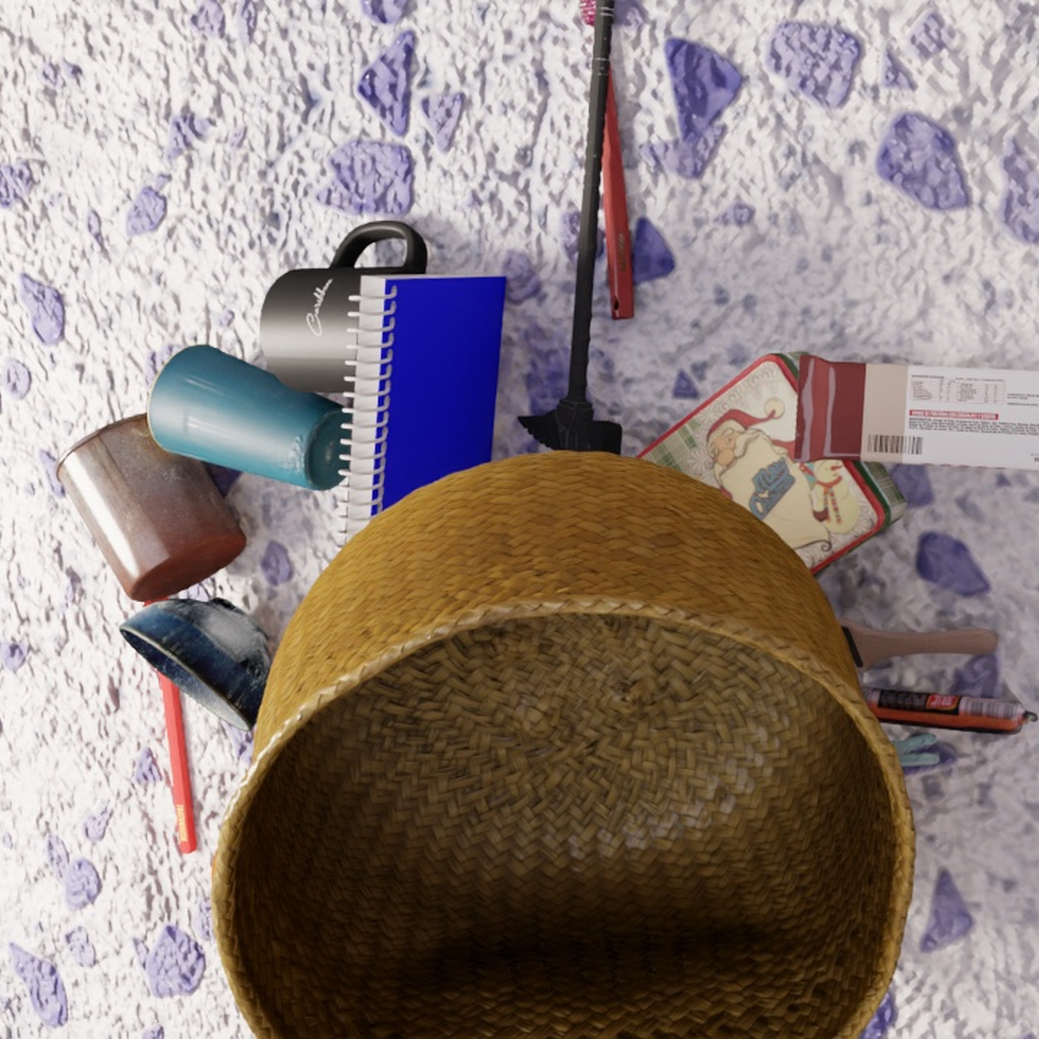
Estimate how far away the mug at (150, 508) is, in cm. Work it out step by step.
Opposite edges: (105, 426), (197, 583)
Real size ≈ 12.9 cm
Size in pixels = √((197 - 105)² + (583 - 426)²) = 182 px
Focal length ≈ 1320 px
Distance from the camera = focal length · real size / size in pixels = 1320 · 12.9 / 182 = 93.6 cm
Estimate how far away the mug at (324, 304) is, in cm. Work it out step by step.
Opposite edges: (395, 220), (288, 386)
Real size ≈ 12.4 cm
Size in pixels = √((395 - 288)² + (386 - 220)²) = 197 px
Distance from the camera = focal length · real size / size in pixels = 1320 · 12.4 / 197 = 83.1 cm
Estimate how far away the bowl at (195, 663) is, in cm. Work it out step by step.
Opposite edges: (121, 624), (256, 721)
Real size ≈ 11.6 cm
Size in pixels = √((256 - 121)² + (721 - 624)²) = 166 px
Distance from the camera = focal length · real size / size in pixels = 1320 · 11.6 / 166 = 92.2 cm
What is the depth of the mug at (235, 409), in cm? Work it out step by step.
Opposite edges: (150, 391), (347, 447)
Real size ≈ 13.6 cm
Size in pixels = √((347 - 150)² + (447 - 391)²) = 205 px
Distance from the camera = focal length · real size / size in pixels = 1320 · 13.6 / 205 = 87.6 cm
